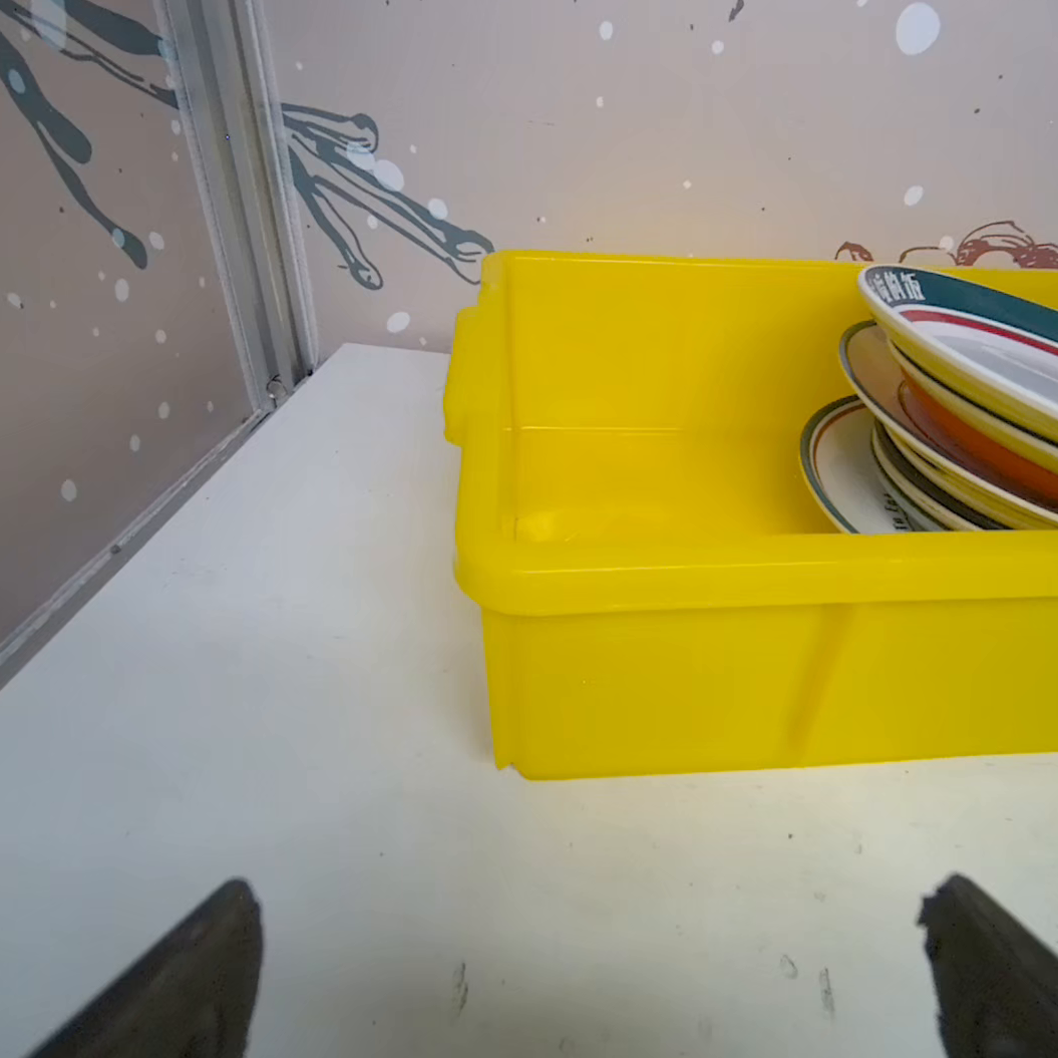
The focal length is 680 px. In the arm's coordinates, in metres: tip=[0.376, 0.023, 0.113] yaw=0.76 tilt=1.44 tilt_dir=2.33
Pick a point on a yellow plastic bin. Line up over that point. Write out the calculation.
Yellow plastic bin: at (699, 631)
Going straight down, the gripper lands: below the picture
Error right in the picture ~ 0.032 m
Error up in the picture ~ 0.086 m
Picture right, in the arm's axes = (cos(yaw), sin(yaw)) = (cos(0.76), sin(0.76)) = (0.725, 0.689)
Picture up, in the arm's axes = (-sin(yaw), cos(yaw)) = (-0.689, 0.725)
Move = error right * picture right + error up * picture up = 0.032 * (0.725, 0.689) + 0.086 * (-0.689, 0.725) = (-0.036, 0.084) m
Goal = tip + move = (0.376, 0.023) + (-0.036, 0.084) = (0.340, 0.107) m
Length of the move = sqrt((-0.036)**2 + 0.084**2) = 0.091 m
Lined up before moving (within 0.02 m)? 0.091 >= 0.02, so no
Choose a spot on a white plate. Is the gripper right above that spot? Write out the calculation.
White plate: at (839, 468)
Going straight down, the gripper lands: below the picture
Error right in the picture ~ 0.130 m
Error up in the picture ~ 0.243 m
Picture right, in the arm's axes = (cos(yaw), sin(yaw)) = (cos(0.76), sin(0.76)) = (0.725, 0.689)
Picture up, in the arm's axes = (-sin(yaw), cos(yaw)) = (-0.689, 0.725)
Move = error right * picture right + error up * picture up = 0.130 * (0.725, 0.689) + 0.243 * (-0.689, 0.725) = (-0.073, 0.266) m
Goal = tip + move = (0.376, 0.023) + (-0.073, 0.266) = (0.303, 0.289) m
Length of the move = sqrt((-0.073)**2 + 0.266**2) = 0.276 m
Lined up (within 0.02 m)? 0.276 >= 0.02, so no
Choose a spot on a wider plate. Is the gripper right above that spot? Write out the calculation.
Wider plate: at (1053, 372)
Going straight down, the gripper lands: below the picture
Error right in the picture ~ 0.227 m
Error up in the picture ~ 0.256 m
Picture right, in the arm's axes = (cos(yaw), sin(yaw)) = (cos(0.76), sin(0.76)) = (0.725, 0.689)
Picture up, in the arm's axes = (-sin(yaw), cos(yaw)) = (-0.689, 0.725)
Move = error right * picture right + error up * picture up = 0.227 * (0.725, 0.689) + 0.256 * (-0.689, 0.725) = (-0.012, 0.342) m
Goal = tip + move = (0.376, 0.023) + (-0.012, 0.342) = (0.364, 0.365) m
Length of the move = sqrt((-0.012)**2 + 0.342**2) = 0.342 m
Lined up (within 0.02 m)? 0.342 >= 0.02, so no
